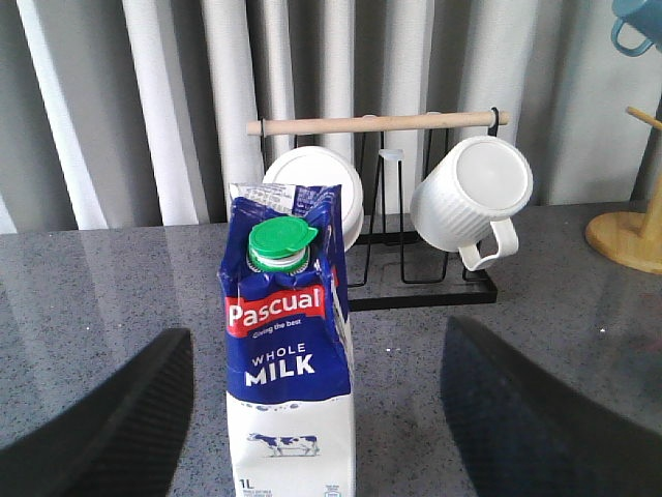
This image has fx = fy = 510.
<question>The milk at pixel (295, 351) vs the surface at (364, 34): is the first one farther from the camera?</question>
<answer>no</answer>
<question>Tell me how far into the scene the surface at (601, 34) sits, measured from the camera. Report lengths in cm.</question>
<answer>60 centimeters</answer>
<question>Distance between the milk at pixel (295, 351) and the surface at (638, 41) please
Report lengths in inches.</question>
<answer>20 inches</answer>
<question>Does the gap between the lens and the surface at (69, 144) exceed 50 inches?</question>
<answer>no</answer>
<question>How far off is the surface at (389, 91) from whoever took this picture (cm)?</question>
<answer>61 centimeters</answer>
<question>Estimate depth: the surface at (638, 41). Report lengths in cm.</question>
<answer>53 centimeters</answer>
